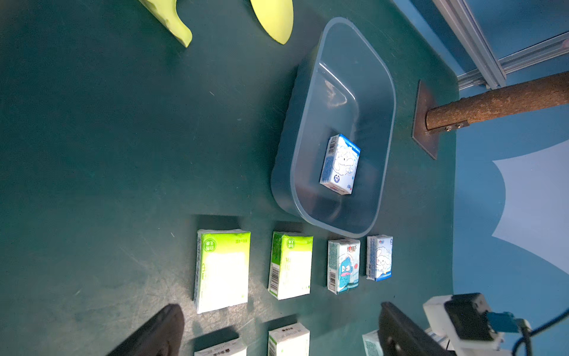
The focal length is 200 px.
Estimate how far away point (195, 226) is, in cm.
20.8
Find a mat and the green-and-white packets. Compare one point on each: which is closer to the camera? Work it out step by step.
Mat: at (92, 154), depth ~ 16.5 cm
Green-and-white packets: at (221, 271), depth ~ 19.7 cm
Comparison: 16.5 < 19.7
Closer: mat
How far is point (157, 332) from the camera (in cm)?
7.5
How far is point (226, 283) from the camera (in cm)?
20.0
